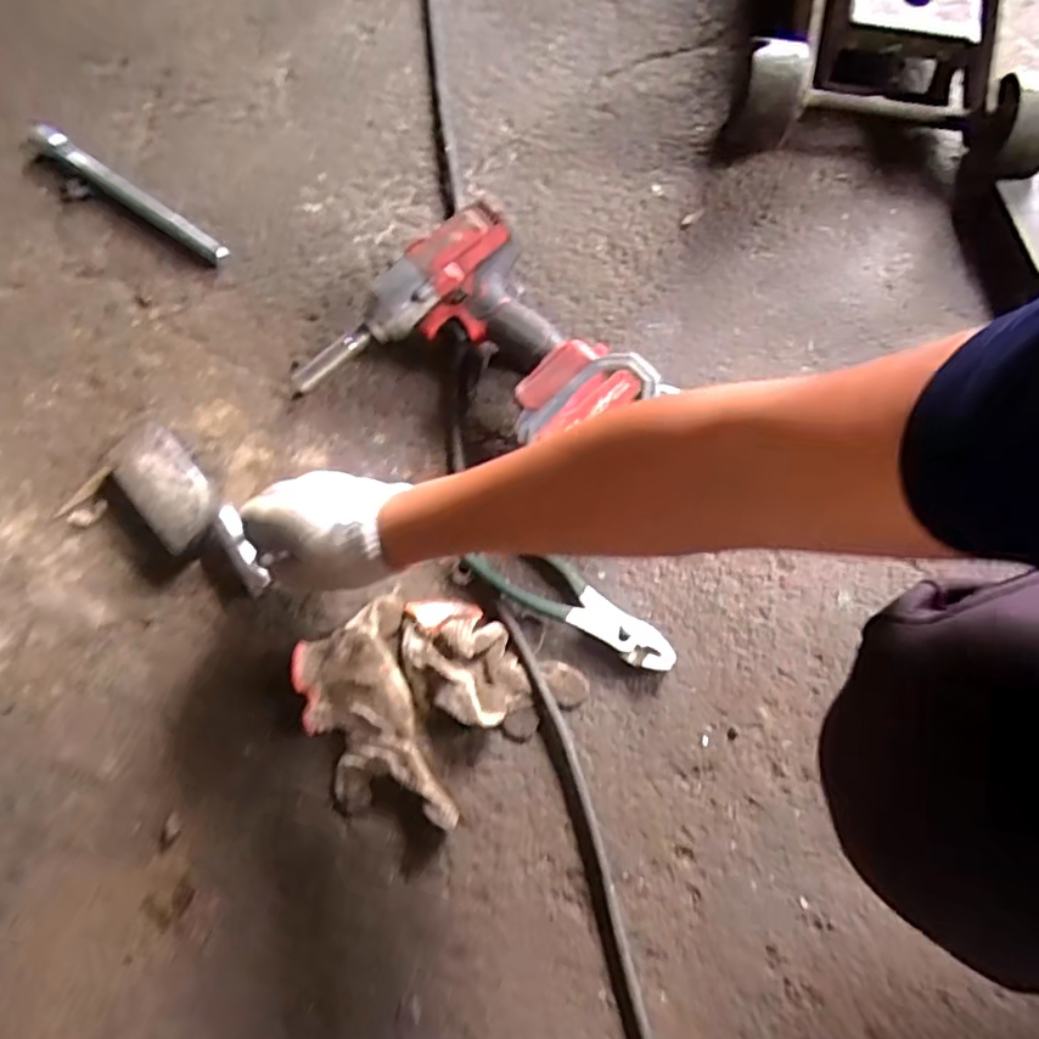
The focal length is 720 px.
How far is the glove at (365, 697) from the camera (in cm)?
56.8
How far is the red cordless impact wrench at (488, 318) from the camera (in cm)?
61.5
